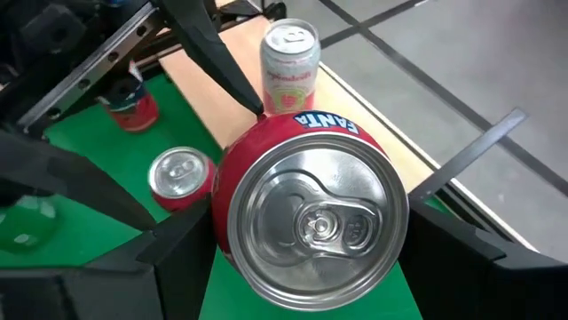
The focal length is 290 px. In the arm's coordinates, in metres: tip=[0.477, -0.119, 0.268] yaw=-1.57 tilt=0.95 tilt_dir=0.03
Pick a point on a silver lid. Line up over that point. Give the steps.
Silver lid: pixel (318, 210)
Where the gripper would land: (311, 207)
Error right in the image ≈ 0.001 m
Error up in the image ≈ -0.012 m
Image right, in the arm's axes = (cos(yaw), sin(yaw)) = (cos(-1.57), sin(-1.57)) = (0.001, -1.000)
Image up, in the arm's axes = (-sin(yaw), cos(yaw)) = (1.000, 0.001)
Move = error right * image right + error up * image up = 0.001 * (0.001, -1.000) + (-0.012) * (1.000, 0.001) = (-0.012, -0.001) m
New position = tip + move = (0.477, -0.119) + (-0.012, -0.001) = (0.465, -0.120) m
Distance to move = sqrt((-0.012)^2 + (-0.001)^2) = 0.012 m
Already lined up (within 0.02 m)? 0.012 < 0.02, so yes
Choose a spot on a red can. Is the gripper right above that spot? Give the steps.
Red can: pixel (127, 100)
Where the gripper would land: (311, 207)
Error right in the image ≈ -0.224 m
Error up in the image ≈ 0.228 m
Image right, in the arm's axes = (cos(yaw), sin(yaw)) = (cos(-1.57), sin(-1.57)) = (0.001, -1.000)
Image up, in the arm's axes = (-sin(yaw), cos(yaw)) = (1.000, 0.001)
Move = error right * image right + error up * image up = -0.224 * (0.001, -1.000) + 0.228 * (1.000, 0.001) = (0.228, 0.224) m
New position = tip + move = (0.477, -0.119) + (0.228, 0.224) = (0.705, 0.105) m
Distance to move = sqrt(0.228^2 + 0.224^2) = 0.320 m
Lined up (within 0.02 m)? 0.320 >= 0.02, so no
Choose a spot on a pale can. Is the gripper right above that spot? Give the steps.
Pale can: pixel (290, 49)
Where the gripper would land: (311, 207)
Error right in the image ≈ -0.007 m
Error up in the image ≈ 0.208 m
Image right, in the arm's axes = (cos(yaw), sin(yaw)) = (cos(-1.57), sin(-1.57)) = (0.001, -1.000)
Image up, in the arm's axes = (-sin(yaw), cos(yaw)) = (1.000, 0.001)
Move = error right * image right + error up * image up = -0.007 * (0.001, -1.000) + 0.208 * (1.000, 0.001) = (0.208, 0.007) m
New position = tip + move = (0.477, -0.119) + (0.208, 0.007) = (0.685, -0.112) m
Distance to move = sqrt(0.208^2 + 0.007^2) = 0.208 m
Lined up (within 0.02 m)? 0.208 >= 0.02, so no
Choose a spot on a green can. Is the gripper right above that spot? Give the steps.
Green can: pixel (28, 219)
Where the gripper would land: (311, 207)
Error right in the image ≈ -0.303 m
Error up in the image ≈ 0.075 m (measured parallel to the ground, though from here the point appears below the landing spot)
Image right, in the arm's axes = (cos(yaw), sin(yaw)) = (cos(-1.57), sin(-1.57)) = (0.001, -1.000)
Image up, in the arm's axes = (-sin(yaw), cos(yaw)) = (1.000, 0.001)
Move = error right * image right + error up * image up = -0.303 * (0.001, -1.000) + 0.075 * (1.000, 0.001) = (0.075, 0.303) m
New position = tip + move = (0.477, -0.119) + (0.075, 0.303) = (0.552, 0.184) m
Distance to move = sqrt(0.075^2 + 0.303^2) = 0.312 m
Lined up (within 0.02 m)? 0.312 >= 0.02, so no
